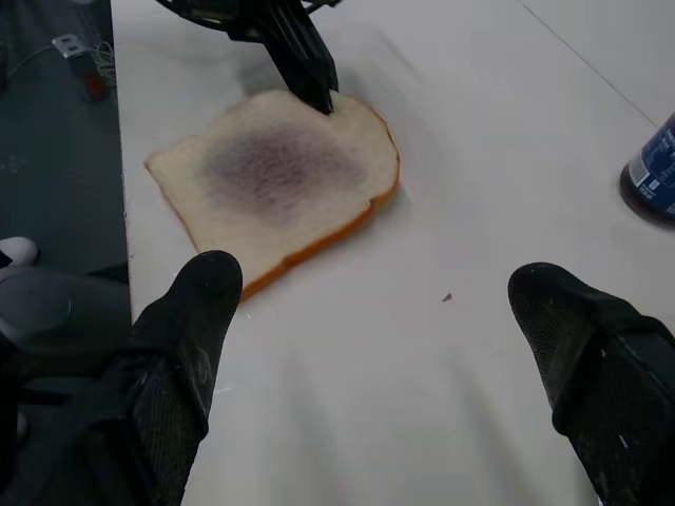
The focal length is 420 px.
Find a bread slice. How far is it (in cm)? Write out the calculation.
Location: (280, 178)
Edges: (189, 232), (379, 116)
Size in pixels = √((379 - 189)² + (232 - 116)²) = 223 px
Actual size ≈ 14.1 cm
Distance = focal length × actual size / size in pixels = 420 × 14.1 / 223 = 26.6 cm
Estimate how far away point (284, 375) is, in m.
0.204
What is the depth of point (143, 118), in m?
0.299
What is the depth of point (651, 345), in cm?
6.4
